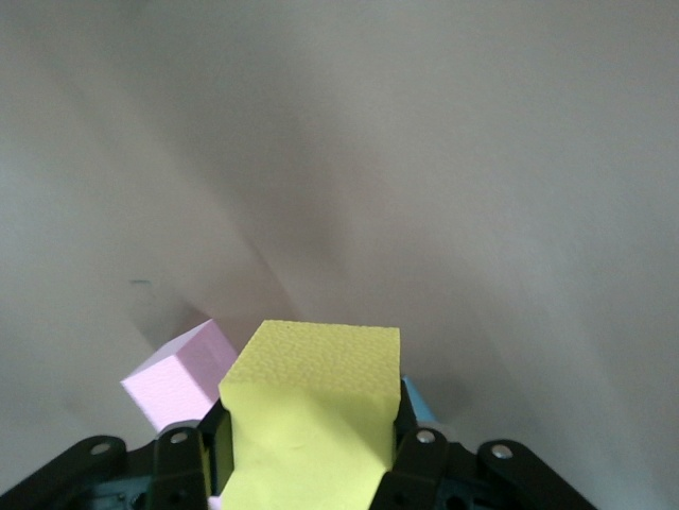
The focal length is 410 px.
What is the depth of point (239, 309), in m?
0.352
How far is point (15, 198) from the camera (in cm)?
35.6
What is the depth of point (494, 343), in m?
0.321
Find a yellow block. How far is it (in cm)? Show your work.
Pixel: (310, 392)
Edge pixels: (232, 415), (395, 415)
Size in the image = 395 − 232 = 163 px
Actual size ≈ 5.2 cm
Depth = focal length × actual size / size in the image = 410 × 5.2 / 163 = 13.1 cm
